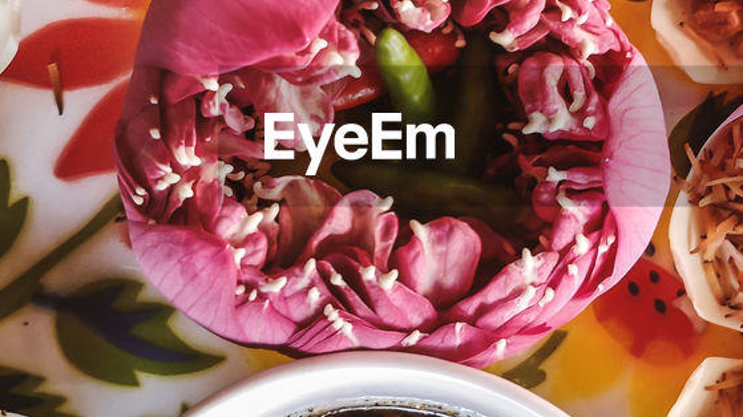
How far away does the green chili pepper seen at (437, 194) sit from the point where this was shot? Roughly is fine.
249 millimeters.
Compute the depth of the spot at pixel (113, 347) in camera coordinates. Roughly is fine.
It's roughly 261 millimeters from the lens.
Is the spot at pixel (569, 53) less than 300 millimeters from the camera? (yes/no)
yes
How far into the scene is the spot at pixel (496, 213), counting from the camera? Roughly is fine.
Roughly 250 millimeters from the viewpoint.
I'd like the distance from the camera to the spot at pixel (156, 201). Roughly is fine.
Maybe 236 millimeters.
